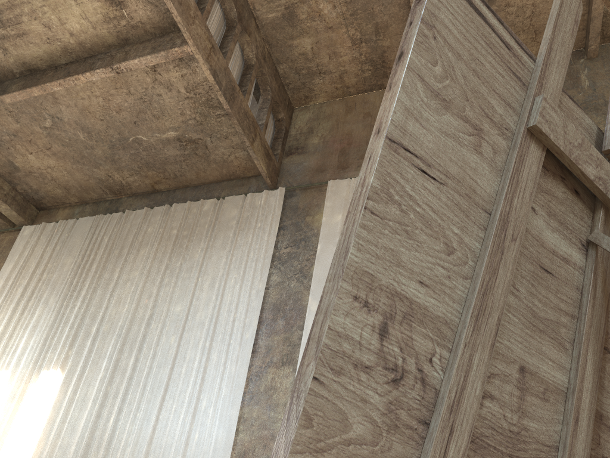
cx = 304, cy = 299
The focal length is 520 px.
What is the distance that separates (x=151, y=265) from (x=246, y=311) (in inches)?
115

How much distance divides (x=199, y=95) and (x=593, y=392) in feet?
35.9

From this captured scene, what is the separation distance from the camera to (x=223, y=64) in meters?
9.72

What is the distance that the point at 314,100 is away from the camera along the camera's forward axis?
12.8 meters

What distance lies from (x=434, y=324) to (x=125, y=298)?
11.4 m

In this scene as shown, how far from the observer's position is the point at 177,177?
41.3 ft

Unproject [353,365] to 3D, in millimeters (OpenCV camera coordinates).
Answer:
(41, 55, 440)

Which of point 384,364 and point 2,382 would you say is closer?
point 384,364

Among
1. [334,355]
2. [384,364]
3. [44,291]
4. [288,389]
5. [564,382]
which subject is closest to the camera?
[334,355]

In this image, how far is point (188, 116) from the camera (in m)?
10.9

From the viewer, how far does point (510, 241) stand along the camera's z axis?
22.1 inches

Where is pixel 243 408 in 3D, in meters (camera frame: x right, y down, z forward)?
(-1.06, 1.87, 8.97)

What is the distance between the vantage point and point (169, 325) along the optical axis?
10328 millimetres

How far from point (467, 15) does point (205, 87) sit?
34.8 ft

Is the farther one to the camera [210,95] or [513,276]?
[210,95]

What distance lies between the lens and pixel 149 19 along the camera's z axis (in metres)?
9.17

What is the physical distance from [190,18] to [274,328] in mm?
5462

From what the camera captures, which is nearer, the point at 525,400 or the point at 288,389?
the point at 525,400

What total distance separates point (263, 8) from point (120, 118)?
3.82 meters

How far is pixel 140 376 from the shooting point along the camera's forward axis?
993cm

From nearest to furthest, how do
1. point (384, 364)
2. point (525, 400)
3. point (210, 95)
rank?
1. point (384, 364)
2. point (525, 400)
3. point (210, 95)

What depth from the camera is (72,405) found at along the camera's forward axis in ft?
33.4

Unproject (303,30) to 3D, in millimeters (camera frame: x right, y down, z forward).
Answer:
(-32, -5797, 11286)
